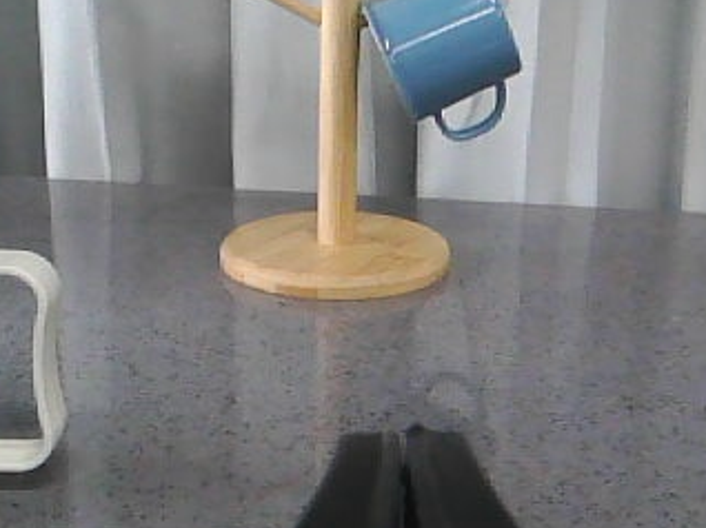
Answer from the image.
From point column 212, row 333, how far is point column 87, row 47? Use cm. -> Straight line: 32.7 cm.
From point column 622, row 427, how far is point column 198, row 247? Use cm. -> Straight line: 30.1 cm.
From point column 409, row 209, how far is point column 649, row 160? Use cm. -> Straight line: 17.7 cm.
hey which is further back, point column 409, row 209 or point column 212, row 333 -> Point column 409, row 209 sits farther back.
